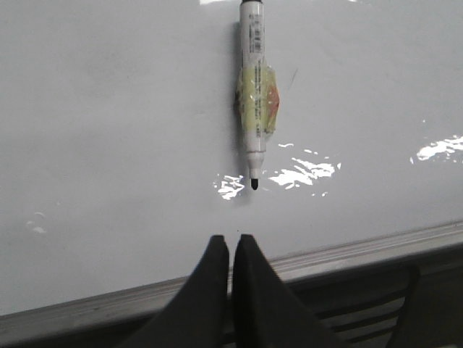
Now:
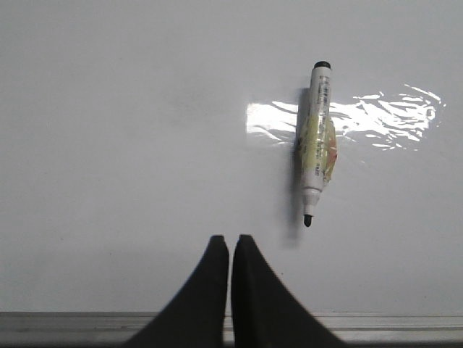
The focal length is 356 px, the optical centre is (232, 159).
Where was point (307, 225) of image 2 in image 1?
[255, 188]
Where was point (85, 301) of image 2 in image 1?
[55, 296]
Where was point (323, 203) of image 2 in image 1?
[268, 155]
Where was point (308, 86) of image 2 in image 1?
[238, 21]
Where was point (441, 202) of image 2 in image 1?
[385, 129]
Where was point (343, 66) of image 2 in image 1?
out of view
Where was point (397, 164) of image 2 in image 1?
[341, 97]
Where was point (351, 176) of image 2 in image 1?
[296, 119]
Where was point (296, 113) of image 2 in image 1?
[229, 55]
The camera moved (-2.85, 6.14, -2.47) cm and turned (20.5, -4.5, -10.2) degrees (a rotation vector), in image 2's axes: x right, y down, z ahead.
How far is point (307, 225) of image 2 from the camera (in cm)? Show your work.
In image 1: (255, 188)
Lens distortion: small
Without the rotation = (255, 188) rotated by (-20.5, 4.5, 10.2) degrees = (269, 333)
Disparity in y = 333 − 225 = 108 px
Pixels from centre = 333 − 159 = 174 px
Depth = (focal length × move down − pixels from centre × move ahead) ÷ disparity = (356 × 6.14 − 174 × (-2.47)) ÷ 108 = (2185.84 − (-429.78)) ÷ 108 = 2615.62 ÷ 108 = 24.2 cm
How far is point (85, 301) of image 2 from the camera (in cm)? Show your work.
In image 1: (55, 296)
Lens distortion: small
Without the rotation = (55, 296) rotated by (-20.5, 4.5, 10.2) degrees = (18, 421)
Disparity in y = 421 − 301 = 120 px
Pixels from centre = 421 − 159 = 262 px
Depth = (focal length × move down − pixels from centre × move ahead) ÷ disparity = (356 × 6.14 − 262 × (-2.47)) ÷ 120 = (2185.84 − (-647.14)) ÷ 120 = 2832.98 ÷ 120 = 23.6 cm
